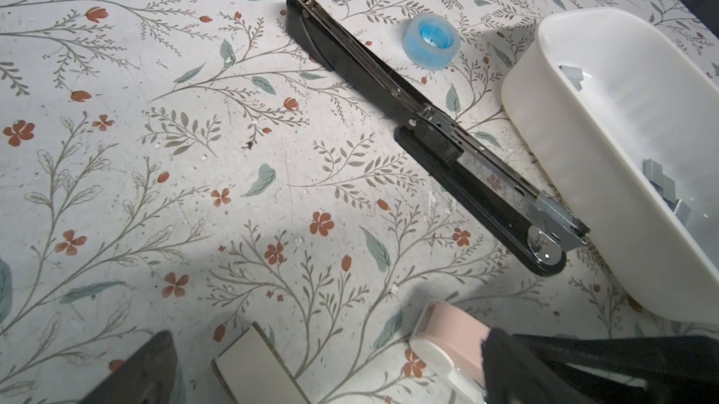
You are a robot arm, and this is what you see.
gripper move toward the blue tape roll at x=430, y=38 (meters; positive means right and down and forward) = (0.104, -0.053, 0.270)
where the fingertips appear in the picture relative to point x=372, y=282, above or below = below
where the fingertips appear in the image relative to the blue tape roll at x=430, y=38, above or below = below
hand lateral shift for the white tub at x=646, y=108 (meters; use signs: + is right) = 0.318
